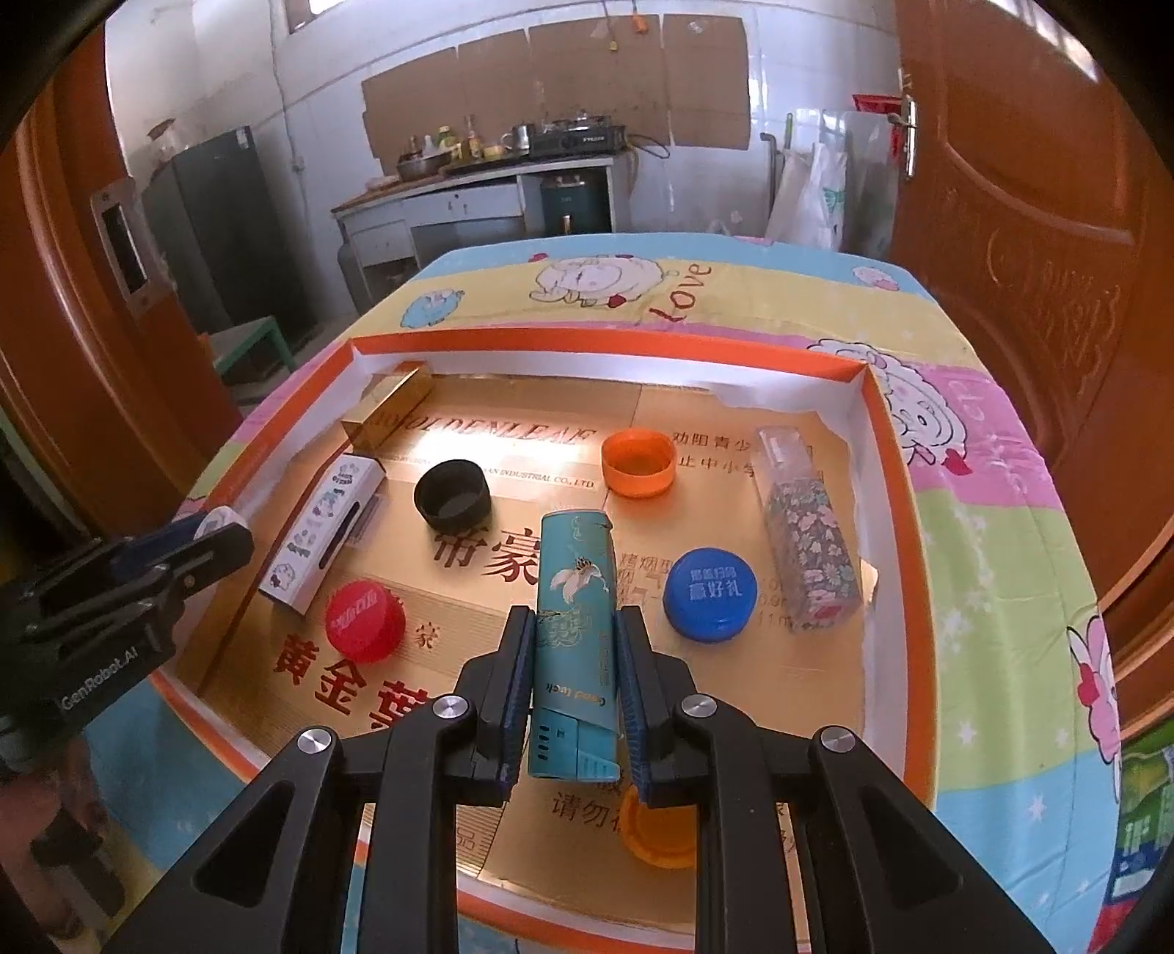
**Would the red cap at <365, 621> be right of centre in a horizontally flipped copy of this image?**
yes

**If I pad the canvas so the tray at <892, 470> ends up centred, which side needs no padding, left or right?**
left

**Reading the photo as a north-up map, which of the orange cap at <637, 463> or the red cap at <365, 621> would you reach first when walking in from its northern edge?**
the orange cap

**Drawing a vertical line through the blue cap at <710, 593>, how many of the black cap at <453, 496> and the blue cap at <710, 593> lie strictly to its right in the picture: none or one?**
none

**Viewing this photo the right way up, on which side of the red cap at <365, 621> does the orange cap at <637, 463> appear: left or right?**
right

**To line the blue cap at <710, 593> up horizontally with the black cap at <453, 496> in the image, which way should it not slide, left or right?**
right

